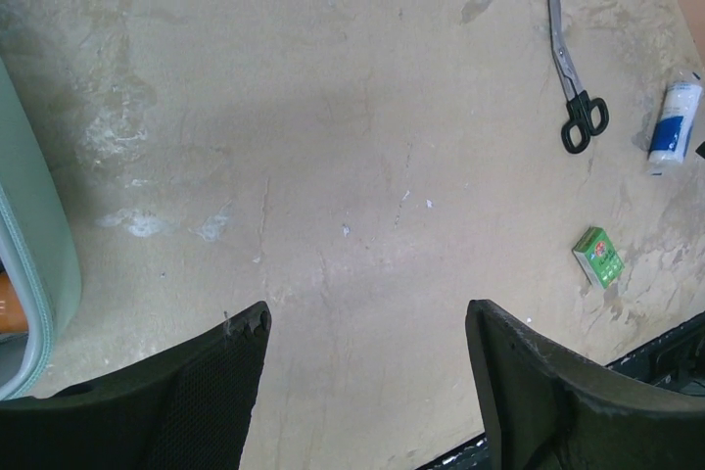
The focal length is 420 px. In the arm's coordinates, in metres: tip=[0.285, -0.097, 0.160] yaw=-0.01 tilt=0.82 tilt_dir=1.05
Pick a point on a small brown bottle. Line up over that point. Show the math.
Small brown bottle: pixel (1, 317)
Going straight down, the gripper lands at: (280, 247)
Offset right in the picture ≈ -0.132 m
Offset up in the picture ≈ -0.015 m
Picture right, in the arm's axes = (cos(yaw), sin(yaw)) = (cos(-0.01), sin(-0.01)) = (1.000, -0.010)
Picture up, in the arm's axes = (-sin(yaw), cos(yaw)) = (0.010, 1.000)
Move = offset right * picture right + offset up * picture up = -0.132 * (1.000, -0.010) + (-0.015) * (0.010, 1.000) = (-0.132, -0.014) m
Target = tip + move = (0.285, -0.097) + (-0.132, -0.014) = (0.153, -0.111) m
Length of the move = sqrt((-0.132)^2 + (-0.014)^2) = 0.133 m
Already lined up (within 0.02 m)? 0.133 >= 0.02, so no
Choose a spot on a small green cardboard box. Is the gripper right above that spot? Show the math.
Small green cardboard box: pixel (594, 252)
Going straight down, the gripper lands at: (280, 247)
Offset right in the picture ≈ 0.297 m
Offset up in the picture ≈ -0.024 m
Picture right, in the arm's axes = (cos(yaw), sin(yaw)) = (cos(-0.01), sin(-0.01)) = (1.000, -0.010)
Picture up, in the arm's axes = (-sin(yaw), cos(yaw)) = (0.010, 1.000)
Move = offset right * picture right + offset up * picture up = 0.297 * (1.000, -0.010) + (-0.024) * (0.010, 1.000) = (0.297, -0.027) m
Target = tip + move = (0.285, -0.097) + (0.297, -0.027) = (0.582, -0.124) m
Length of the move = sqrt(0.297^2 + (-0.027)^2) = 0.298 m
Lined up (within 0.02 m)? 0.298 >= 0.02, so no
